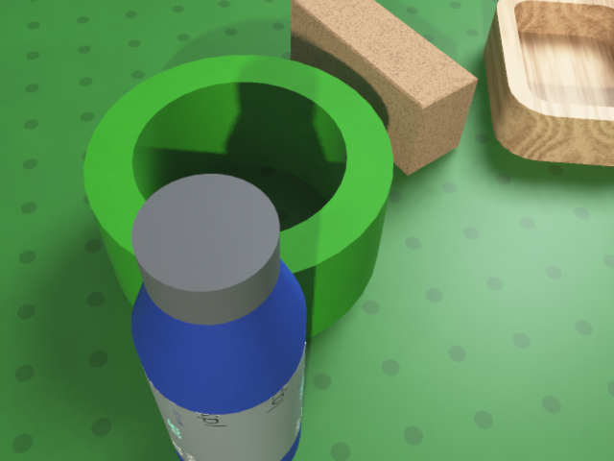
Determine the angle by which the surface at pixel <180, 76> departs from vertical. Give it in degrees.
About 90°.

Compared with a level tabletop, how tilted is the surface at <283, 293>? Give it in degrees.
About 69°.

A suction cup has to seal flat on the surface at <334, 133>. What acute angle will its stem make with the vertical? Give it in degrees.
About 90°.

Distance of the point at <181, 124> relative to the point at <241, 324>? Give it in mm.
About 141 millimeters.

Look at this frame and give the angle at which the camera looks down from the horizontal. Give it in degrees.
About 53°.

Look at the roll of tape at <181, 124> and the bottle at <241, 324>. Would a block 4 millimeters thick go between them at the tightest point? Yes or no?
Yes.

